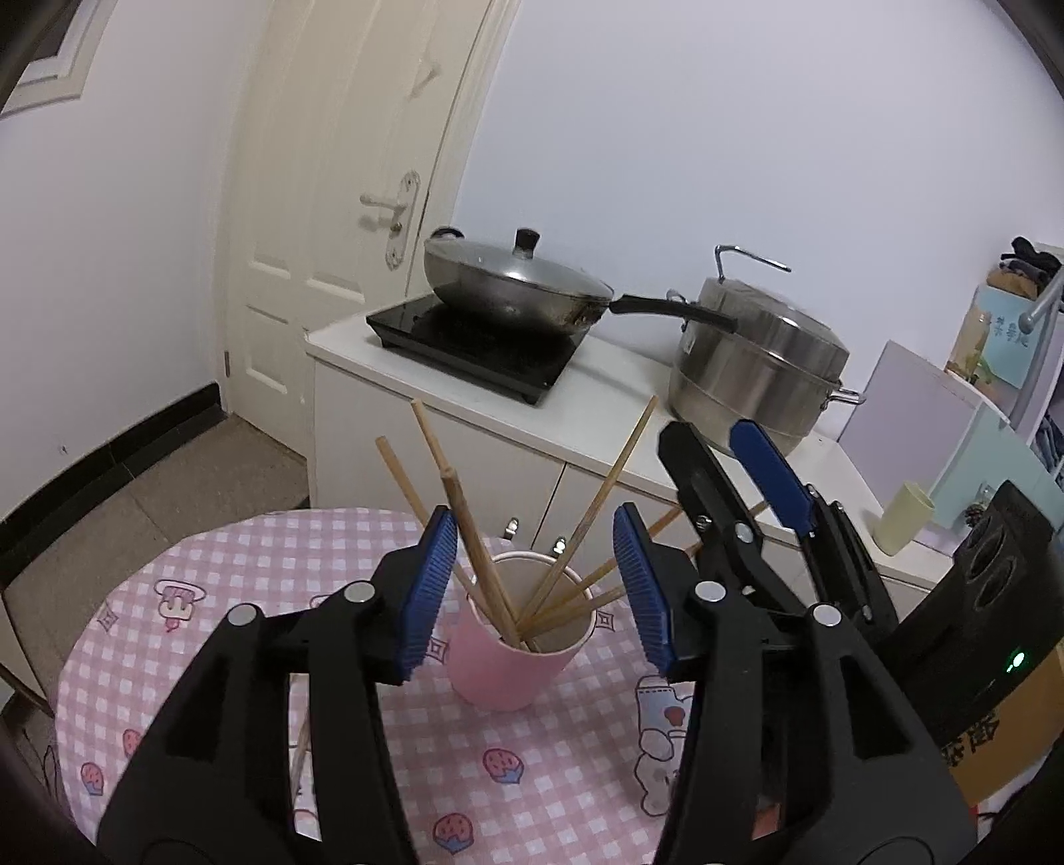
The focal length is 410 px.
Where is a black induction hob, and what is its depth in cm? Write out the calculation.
Location: (473, 346)
Opposite edges: (366, 317), (561, 372)
Size in the image = √((561 − 366)² + (372 − 317)²) = 203 px
Physical size ≈ 28.0 cm
Distance from the camera = focal length × physical size / size in the image = 410 × 28.0 / 203 = 56.6 cm
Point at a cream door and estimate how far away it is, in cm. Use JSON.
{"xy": [320, 220], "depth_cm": 95.6}
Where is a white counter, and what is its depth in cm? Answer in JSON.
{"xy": [599, 413], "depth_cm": 57.4}
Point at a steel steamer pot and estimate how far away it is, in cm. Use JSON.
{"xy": [759, 360], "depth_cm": 50.4}
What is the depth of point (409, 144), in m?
0.814
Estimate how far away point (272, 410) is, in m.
1.305
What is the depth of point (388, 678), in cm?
6.4
